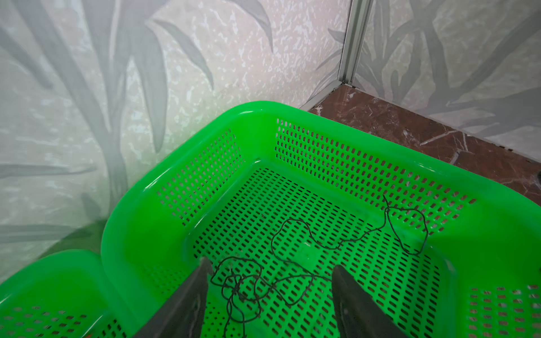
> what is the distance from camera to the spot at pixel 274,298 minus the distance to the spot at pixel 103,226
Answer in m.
-0.05
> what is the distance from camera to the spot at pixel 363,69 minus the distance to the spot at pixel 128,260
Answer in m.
0.32
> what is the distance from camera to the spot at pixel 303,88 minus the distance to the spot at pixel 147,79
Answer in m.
0.22
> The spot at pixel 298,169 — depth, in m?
0.31
